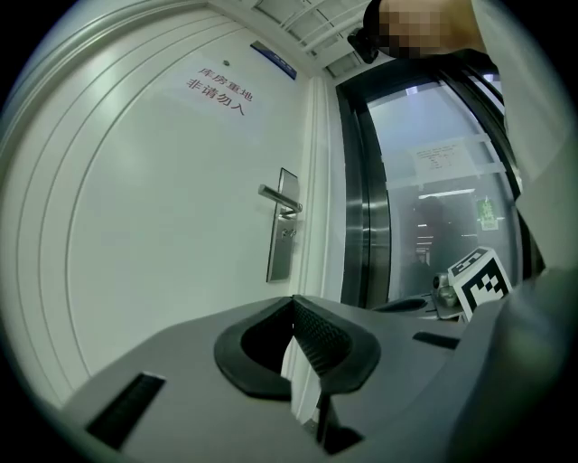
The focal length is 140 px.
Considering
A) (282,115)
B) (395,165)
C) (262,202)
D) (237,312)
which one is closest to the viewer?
(237,312)

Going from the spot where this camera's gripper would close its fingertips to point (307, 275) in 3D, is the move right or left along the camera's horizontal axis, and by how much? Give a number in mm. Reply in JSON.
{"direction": "right", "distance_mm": 43}

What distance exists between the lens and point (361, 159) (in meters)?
0.707

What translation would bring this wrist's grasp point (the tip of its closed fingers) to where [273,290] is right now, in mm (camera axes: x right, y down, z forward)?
(-56, 111, 243)

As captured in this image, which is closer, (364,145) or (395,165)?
(395,165)

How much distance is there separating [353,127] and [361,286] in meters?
0.968

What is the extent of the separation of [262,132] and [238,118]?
0.263 feet

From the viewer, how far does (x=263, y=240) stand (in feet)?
1.126

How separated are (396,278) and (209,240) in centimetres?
72.7

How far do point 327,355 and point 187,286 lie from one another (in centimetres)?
26.9

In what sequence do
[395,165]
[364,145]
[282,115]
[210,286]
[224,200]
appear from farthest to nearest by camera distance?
[364,145], [395,165], [282,115], [224,200], [210,286]

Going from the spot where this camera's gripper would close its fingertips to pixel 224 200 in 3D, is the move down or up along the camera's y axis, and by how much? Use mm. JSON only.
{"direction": "up", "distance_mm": 120}

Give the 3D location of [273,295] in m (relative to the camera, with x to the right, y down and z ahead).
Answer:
(-0.048, 0.177, 0.351)

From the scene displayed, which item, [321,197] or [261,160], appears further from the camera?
[321,197]

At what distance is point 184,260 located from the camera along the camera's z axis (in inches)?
8.58

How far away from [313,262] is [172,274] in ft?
1.191

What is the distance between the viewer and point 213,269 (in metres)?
0.256

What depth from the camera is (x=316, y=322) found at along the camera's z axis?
7.6 cm

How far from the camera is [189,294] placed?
0.706ft

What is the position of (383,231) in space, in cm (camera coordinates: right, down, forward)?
(45.2, 0.2, 59.4)

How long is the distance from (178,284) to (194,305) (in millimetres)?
53

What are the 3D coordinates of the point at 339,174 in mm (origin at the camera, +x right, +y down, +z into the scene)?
(231, -271, 606)

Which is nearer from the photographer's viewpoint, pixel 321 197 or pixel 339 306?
pixel 339 306

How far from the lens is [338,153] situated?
0.627 metres

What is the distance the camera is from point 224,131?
0.899 ft

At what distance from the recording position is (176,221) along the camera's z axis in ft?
0.694

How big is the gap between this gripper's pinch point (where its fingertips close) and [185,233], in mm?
241
